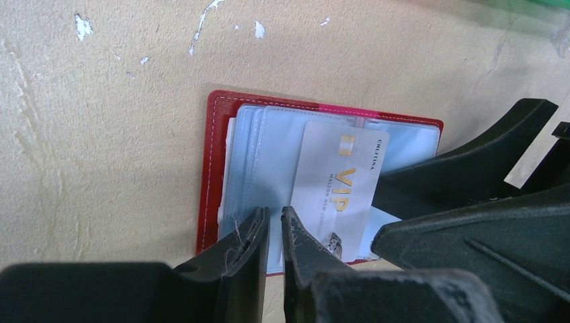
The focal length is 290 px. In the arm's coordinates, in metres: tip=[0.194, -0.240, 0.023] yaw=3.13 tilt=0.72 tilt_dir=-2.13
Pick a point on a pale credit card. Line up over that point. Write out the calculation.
Pale credit card: at (343, 149)
Spot straight below the gripper: (263, 203)
Offset right in the picture ≈ 0.041 m
Offset up in the picture ≈ 0.029 m
Picture right, in the arm's axes = (cos(yaw), sin(yaw)) = (cos(3.13), sin(3.13)) = (-1.000, 0.012)
Picture up, in the arm's axes = (-sin(yaw), cos(yaw)) = (-0.012, -1.000)
Move = offset right × picture right + offset up × picture up = 0.041 × (-1.000, 0.012) + 0.029 × (-0.012, -1.000) = (-0.041, -0.029) m
Goal = tip + move = (0.194, -0.240) + (-0.041, -0.029) = (0.153, -0.269) m
Distance to move = √((-0.041)² + (-0.029)²) = 0.050 m
Lined up before the move (within 0.02 m)? 0.050 ≥ 0.02, so no
